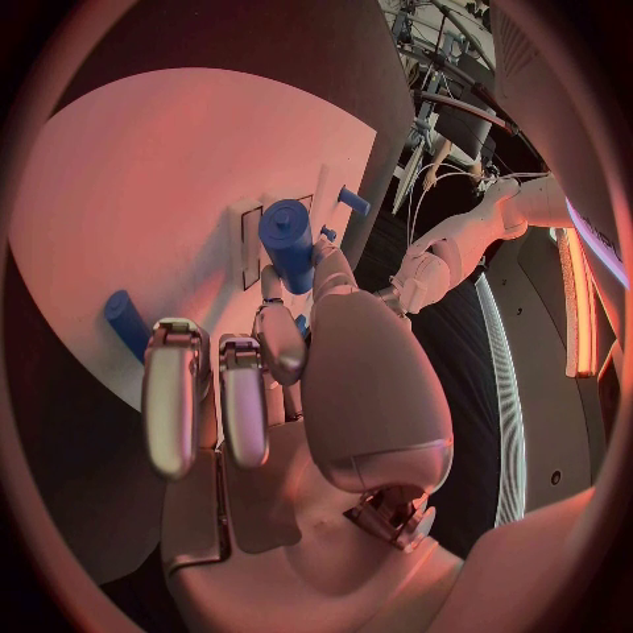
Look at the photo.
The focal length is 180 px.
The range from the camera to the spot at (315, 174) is 159 millimetres.
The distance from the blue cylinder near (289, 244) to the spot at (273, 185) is 54 millimetres.
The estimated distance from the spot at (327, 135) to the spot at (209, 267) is 147 millimetres.
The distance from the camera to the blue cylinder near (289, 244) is 101 millimetres.
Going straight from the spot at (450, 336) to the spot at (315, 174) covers 1693 millimetres.
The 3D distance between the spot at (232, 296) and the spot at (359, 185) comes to 269 millimetres.
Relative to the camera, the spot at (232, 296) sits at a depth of 145 millimetres.
